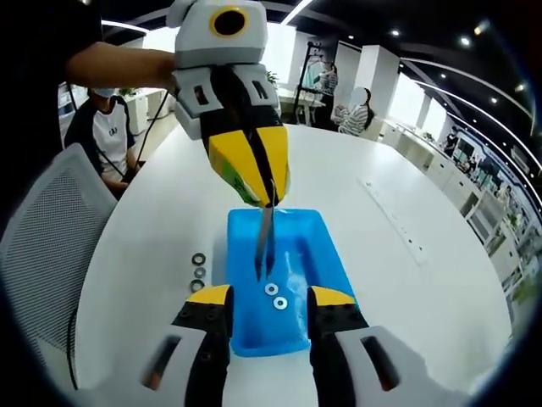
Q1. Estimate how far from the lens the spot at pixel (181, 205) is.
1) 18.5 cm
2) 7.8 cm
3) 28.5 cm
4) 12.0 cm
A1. 3

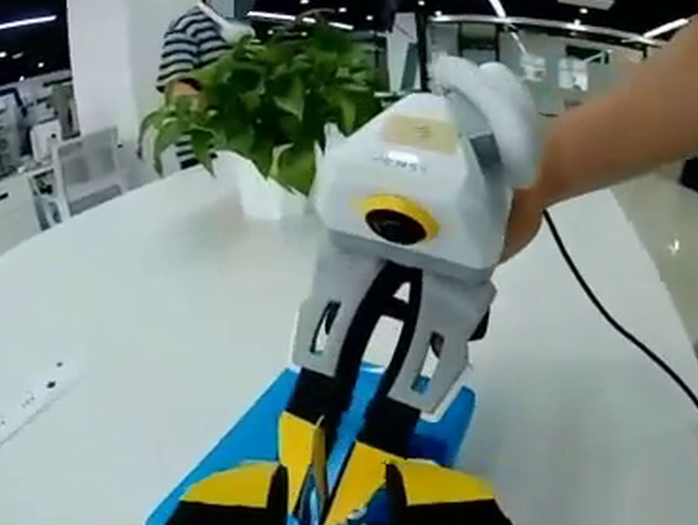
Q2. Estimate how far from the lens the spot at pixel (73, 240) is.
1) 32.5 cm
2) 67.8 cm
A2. 2

